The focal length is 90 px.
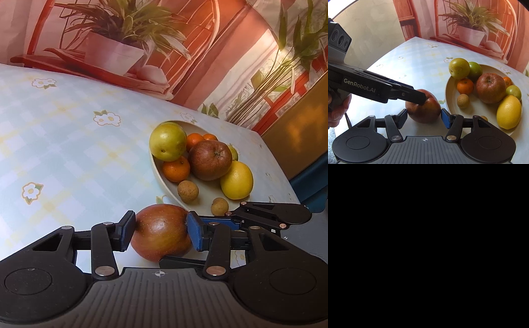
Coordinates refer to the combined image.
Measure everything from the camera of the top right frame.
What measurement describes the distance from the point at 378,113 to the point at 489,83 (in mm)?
251

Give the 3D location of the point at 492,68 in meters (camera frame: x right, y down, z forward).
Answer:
(0.186, -0.055, 0.204)

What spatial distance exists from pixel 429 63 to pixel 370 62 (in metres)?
0.905

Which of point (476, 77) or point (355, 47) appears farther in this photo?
point (355, 47)

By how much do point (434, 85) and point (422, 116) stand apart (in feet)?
0.386

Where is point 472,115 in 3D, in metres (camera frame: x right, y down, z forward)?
(0.095, 0.053, 0.164)

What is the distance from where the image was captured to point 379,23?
2.162 feet

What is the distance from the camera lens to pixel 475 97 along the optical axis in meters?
0.186

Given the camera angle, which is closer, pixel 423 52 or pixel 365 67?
pixel 423 52

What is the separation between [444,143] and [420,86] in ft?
0.642

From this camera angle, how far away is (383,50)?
0.881m

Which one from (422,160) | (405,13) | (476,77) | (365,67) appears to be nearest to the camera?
(422,160)

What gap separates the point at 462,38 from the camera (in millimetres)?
402

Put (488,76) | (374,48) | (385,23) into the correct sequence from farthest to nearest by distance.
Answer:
(374,48) > (385,23) > (488,76)

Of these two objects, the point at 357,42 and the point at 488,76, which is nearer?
the point at 488,76

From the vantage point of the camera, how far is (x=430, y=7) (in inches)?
14.15

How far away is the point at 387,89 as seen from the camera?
84 mm

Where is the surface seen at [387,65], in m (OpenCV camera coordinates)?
(-0.141, -0.089, 0.339)

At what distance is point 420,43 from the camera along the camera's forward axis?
0.416 meters

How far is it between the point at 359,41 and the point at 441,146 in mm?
1054

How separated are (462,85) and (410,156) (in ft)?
0.565

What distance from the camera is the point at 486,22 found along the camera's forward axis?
0.824ft

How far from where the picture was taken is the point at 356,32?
0.615 meters
